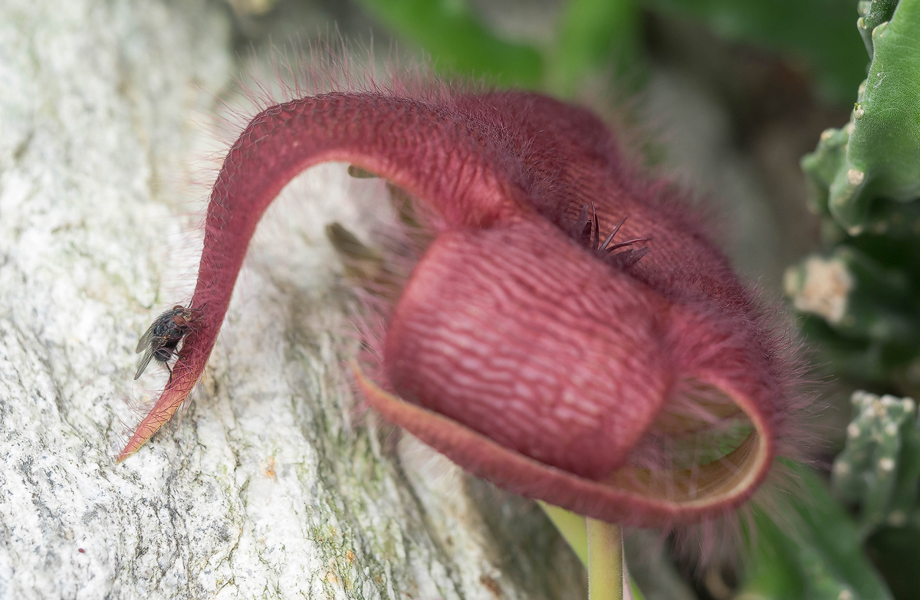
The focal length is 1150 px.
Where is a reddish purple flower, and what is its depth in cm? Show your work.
Position in the image: (528, 303)
Edges: (243, 138), (772, 447)
Apparent size = sqrt((772 - 243)^2 + (447 - 138)^2) = 613 px
True size: about 6.1 cm
Distance from the camera = focal length * true size / apparent size = 1150 * 6.1 / 613 = 11.4 cm
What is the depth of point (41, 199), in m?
0.152
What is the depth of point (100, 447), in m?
0.128
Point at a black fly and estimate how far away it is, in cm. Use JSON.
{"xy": [164, 338], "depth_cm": 12.2}
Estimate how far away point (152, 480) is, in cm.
12.6
